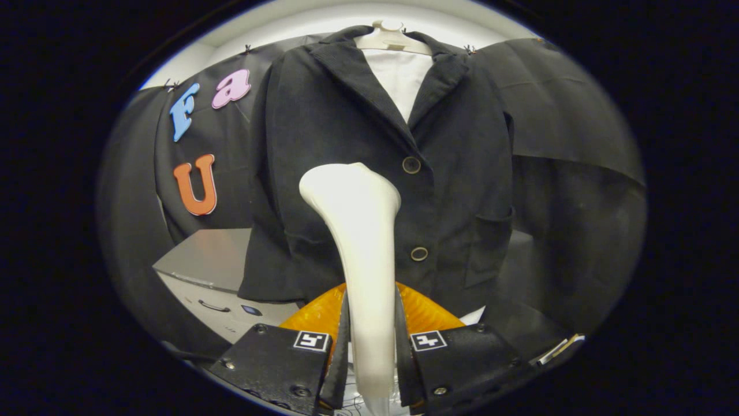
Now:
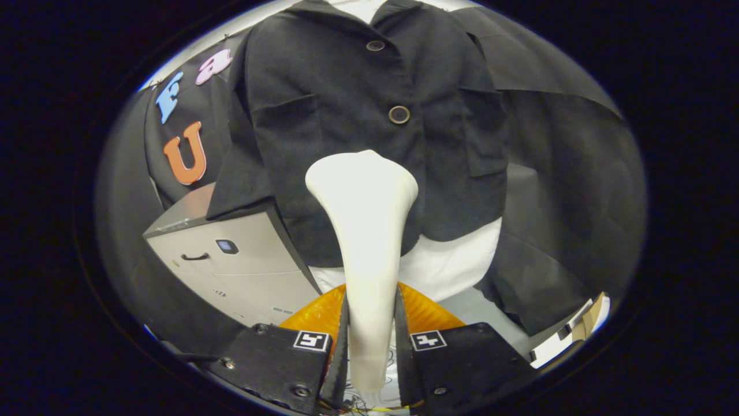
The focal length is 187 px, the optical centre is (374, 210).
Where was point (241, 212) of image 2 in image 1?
[271, 301]
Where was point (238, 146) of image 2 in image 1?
[261, 229]
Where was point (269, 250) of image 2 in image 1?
hidden
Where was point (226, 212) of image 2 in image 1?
[256, 298]
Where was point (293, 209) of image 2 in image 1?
hidden
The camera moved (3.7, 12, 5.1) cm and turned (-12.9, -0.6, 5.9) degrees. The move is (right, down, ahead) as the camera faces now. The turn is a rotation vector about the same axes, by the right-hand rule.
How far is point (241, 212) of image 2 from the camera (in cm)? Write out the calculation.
In image 1: (271, 301)
Lens distortion: too large to triangulate
Depth by eye ≈ 20.2 cm
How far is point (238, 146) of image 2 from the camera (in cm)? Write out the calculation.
In image 1: (261, 229)
Lens distortion: too large to triangulate
Depth by eye ≈ 23.4 cm
